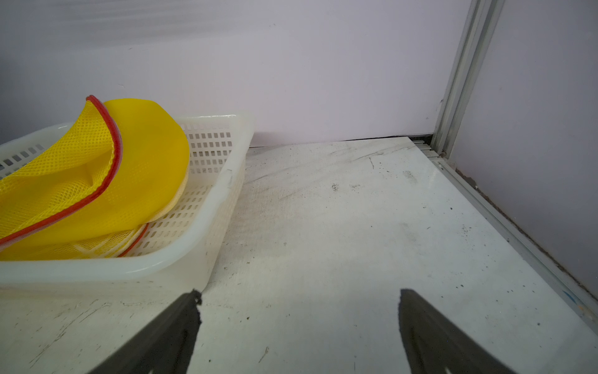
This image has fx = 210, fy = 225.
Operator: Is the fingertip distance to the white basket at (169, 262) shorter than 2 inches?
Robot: no
